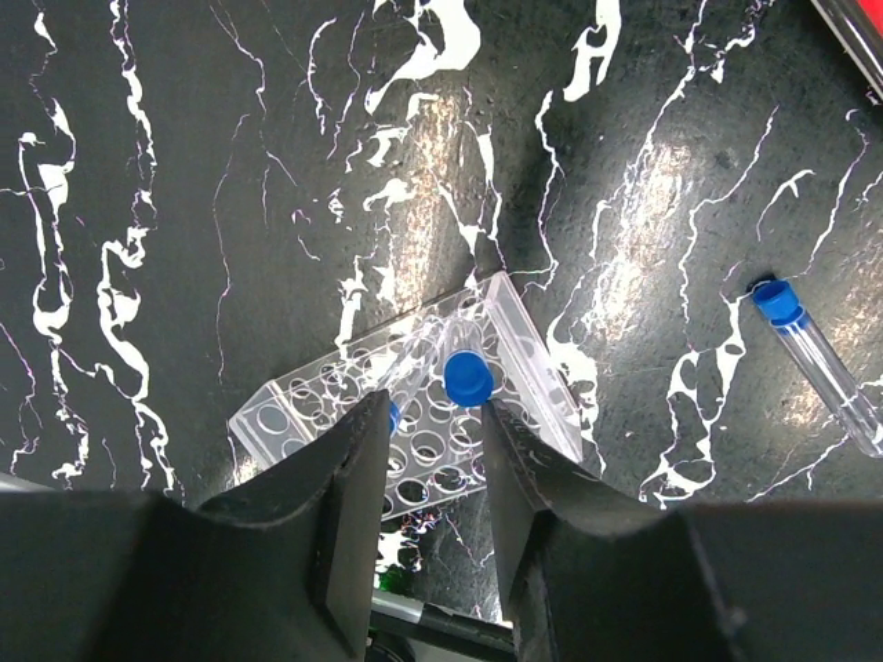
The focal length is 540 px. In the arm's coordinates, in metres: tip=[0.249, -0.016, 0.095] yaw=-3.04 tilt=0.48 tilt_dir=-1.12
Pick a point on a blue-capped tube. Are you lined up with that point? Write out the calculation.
Blue-capped tube: at (817, 359)
Going straight down, the gripper lands at: (473, 301)
Error right in the image ≈ 0.136 m
Error up in the image ≈ -0.012 m
Image right, in the arm's axes = (cos(yaw), sin(yaw)) = (cos(-3.04), sin(-3.04)) = (-0.995, -0.101)
Image up, in the arm's axes = (-sin(yaw), cos(yaw)) = (0.101, -0.995)
Move = error right × image right + error up × image up = 0.136 × (-0.995, -0.101) + (-0.012) × (0.101, -0.995) = (-0.137, -0.002) m
Target = tip + move = (0.249, -0.016) + (-0.137, -0.002) = (0.112, -0.018) m
Distance to move = √((-0.137)² + (-0.002)²) = 0.137 m
Lined up (within 0.02 m)? 0.137 ≥ 0.02, so no
